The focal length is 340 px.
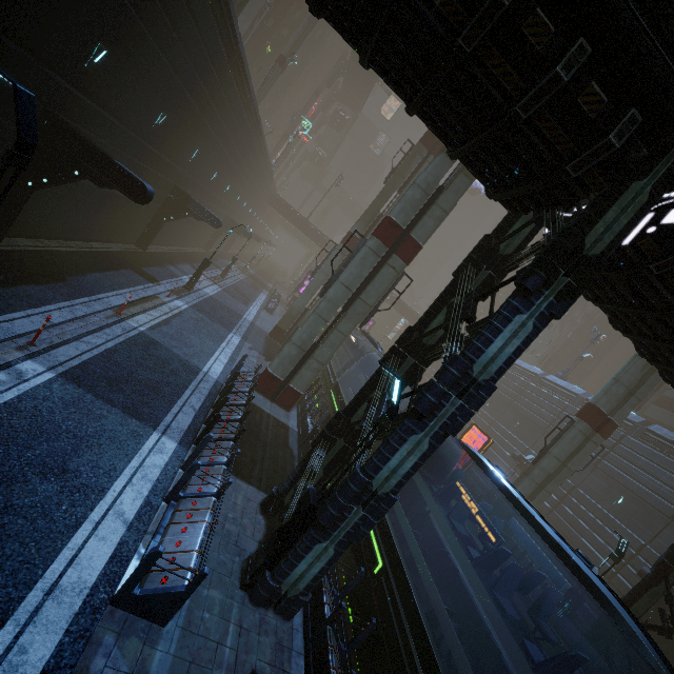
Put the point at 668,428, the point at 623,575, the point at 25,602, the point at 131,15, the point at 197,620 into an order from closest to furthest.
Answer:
the point at 25,602
the point at 197,620
the point at 131,15
the point at 623,575
the point at 668,428

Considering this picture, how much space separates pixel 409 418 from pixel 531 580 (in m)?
4.93

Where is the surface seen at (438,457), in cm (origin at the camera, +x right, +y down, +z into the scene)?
(323, 384, 1073)

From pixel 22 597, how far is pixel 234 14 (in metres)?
23.5

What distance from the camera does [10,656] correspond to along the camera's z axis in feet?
14.1

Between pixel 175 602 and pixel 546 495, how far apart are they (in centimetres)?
2113

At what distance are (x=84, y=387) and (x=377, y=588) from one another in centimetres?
917

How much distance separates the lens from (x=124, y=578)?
5859 mm

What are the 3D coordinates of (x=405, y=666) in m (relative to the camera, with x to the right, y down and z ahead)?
(1.35, 6.44, 6.60)

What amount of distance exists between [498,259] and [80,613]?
10.7 meters

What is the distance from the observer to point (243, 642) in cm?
633

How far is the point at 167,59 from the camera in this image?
45.5 ft

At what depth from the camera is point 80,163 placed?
1098 cm

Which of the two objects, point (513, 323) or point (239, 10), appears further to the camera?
point (239, 10)

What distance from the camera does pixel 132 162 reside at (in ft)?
53.6

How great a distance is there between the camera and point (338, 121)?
75438mm

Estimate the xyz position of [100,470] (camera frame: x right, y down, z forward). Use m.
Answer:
(-5.12, 2.89, 7.30)

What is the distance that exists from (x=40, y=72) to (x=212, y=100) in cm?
1159

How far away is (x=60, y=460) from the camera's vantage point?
6883 millimetres

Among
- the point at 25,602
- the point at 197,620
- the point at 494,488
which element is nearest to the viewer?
the point at 25,602

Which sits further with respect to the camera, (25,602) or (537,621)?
(537,621)

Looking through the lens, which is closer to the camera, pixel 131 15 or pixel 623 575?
pixel 131 15

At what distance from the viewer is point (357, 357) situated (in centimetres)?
2173
